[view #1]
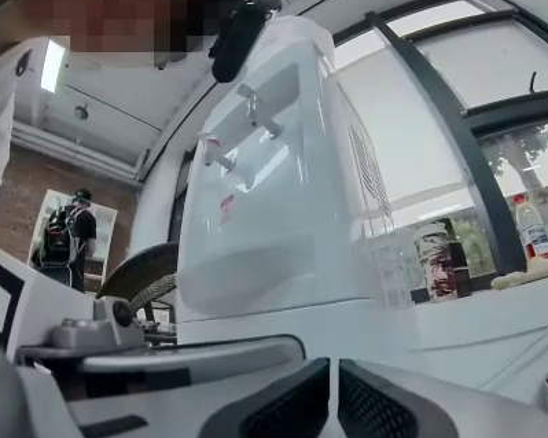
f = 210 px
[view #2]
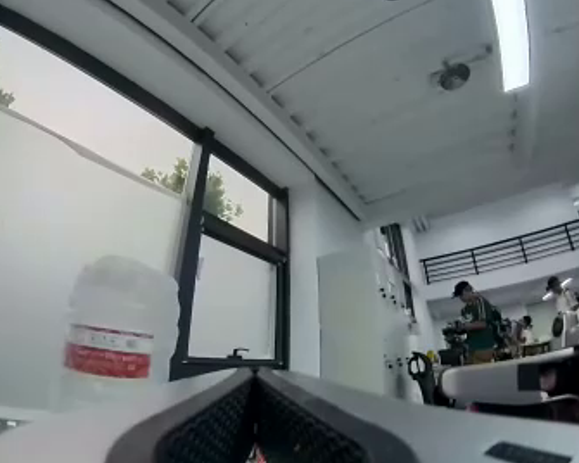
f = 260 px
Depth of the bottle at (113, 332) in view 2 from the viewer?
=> 43 cm
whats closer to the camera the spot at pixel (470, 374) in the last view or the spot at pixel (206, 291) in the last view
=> The spot at pixel (470, 374) in the last view
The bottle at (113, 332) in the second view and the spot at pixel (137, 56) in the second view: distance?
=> 150 cm
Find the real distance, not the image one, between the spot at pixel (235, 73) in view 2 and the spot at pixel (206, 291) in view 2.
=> 138 cm
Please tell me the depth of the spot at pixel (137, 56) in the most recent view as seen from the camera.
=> 116 cm
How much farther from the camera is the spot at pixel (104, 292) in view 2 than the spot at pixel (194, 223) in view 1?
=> 8 cm
